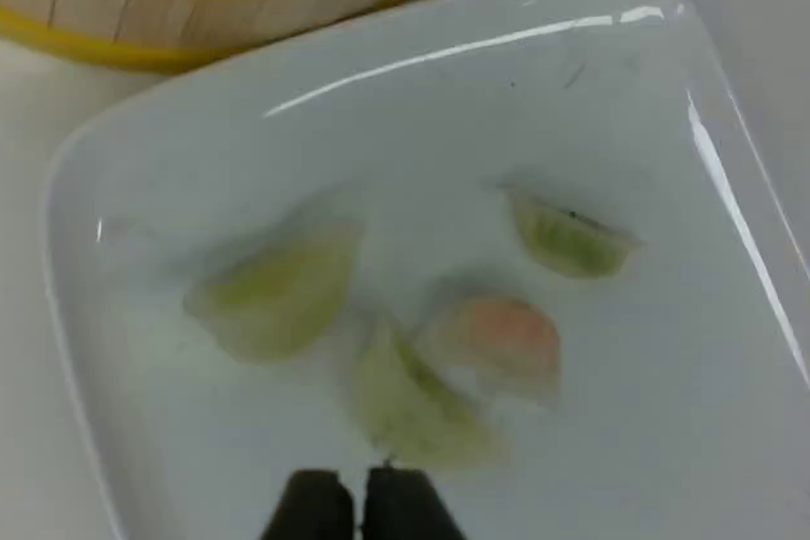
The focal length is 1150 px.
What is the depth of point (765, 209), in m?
0.406
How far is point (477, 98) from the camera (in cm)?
37.2
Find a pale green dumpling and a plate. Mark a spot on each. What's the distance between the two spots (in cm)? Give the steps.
Pale green dumpling: at (579, 248), depth ≈ 37.7 cm
Plate: at (687, 520), depth ≈ 37.3 cm
Difference across the image ≈ 9.4 cm
Depth difference = 37.7 - 37.3 = 0.4 cm
Distance = sqrt(difference across the image^2 + depth difference^2) = sqrt(9.4^2 + 0.4^2) = 9.4 cm
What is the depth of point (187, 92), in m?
0.331
